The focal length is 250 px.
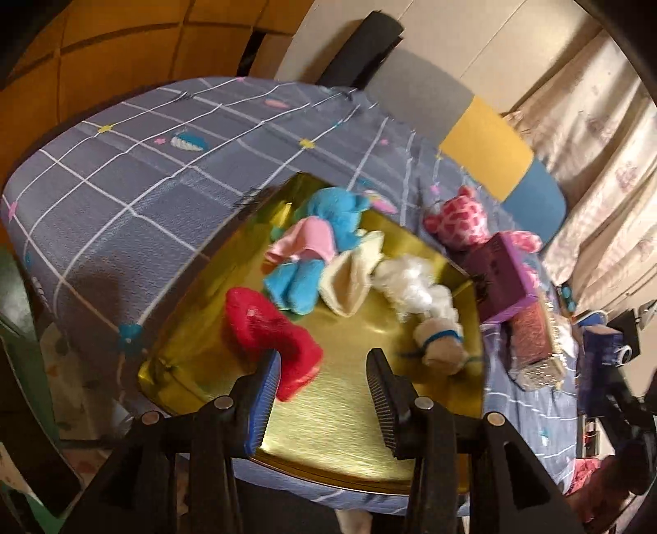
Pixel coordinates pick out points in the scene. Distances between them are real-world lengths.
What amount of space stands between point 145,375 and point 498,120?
4.137 feet

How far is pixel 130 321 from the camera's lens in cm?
15.9

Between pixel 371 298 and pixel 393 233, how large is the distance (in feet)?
0.30

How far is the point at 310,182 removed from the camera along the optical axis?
0.28m

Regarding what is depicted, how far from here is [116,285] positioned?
16.5 cm

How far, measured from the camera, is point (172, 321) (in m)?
0.14

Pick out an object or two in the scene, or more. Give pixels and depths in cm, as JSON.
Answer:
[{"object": "red plush", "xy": [271, 332], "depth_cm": 17.5}, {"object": "bed", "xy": [123, 172], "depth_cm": 21.9}, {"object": "gold tray", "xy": [349, 415], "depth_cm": 19.9}]

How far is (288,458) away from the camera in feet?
0.53

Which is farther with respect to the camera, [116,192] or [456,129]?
[456,129]

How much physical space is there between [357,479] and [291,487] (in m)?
0.06

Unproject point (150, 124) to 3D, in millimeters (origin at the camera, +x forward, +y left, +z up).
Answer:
(282, 288, 271)

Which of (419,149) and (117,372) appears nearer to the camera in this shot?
(117,372)

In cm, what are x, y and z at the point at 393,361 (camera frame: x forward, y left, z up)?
(24.7, -7.4, -7.7)

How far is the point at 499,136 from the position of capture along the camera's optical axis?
2.343 ft

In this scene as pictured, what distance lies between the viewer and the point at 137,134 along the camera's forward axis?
26.0 centimetres

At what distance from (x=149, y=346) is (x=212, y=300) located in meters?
0.07

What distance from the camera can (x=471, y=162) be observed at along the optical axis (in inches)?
32.15

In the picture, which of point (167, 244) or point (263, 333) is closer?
point (263, 333)
